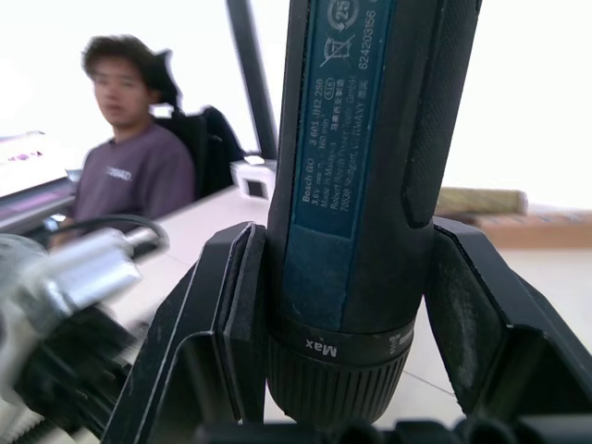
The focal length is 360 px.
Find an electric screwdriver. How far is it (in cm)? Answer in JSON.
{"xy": [375, 74], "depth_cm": 6.1}
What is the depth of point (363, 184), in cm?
6.6
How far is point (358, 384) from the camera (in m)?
0.083
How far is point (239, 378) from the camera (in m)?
0.060
